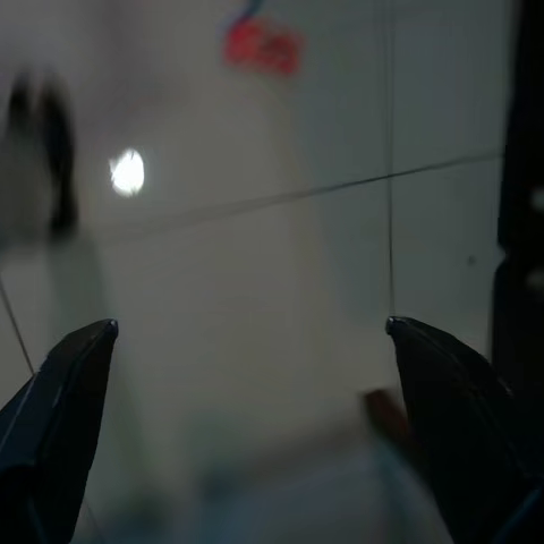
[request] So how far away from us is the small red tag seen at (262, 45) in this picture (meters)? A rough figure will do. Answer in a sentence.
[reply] In this image, the depth of the small red tag seen at (262, 45) is roughly 0.60 m.
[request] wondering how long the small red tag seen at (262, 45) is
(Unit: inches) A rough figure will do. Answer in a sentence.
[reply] The estimated length of the small red tag seen at (262, 45) is 4 in.
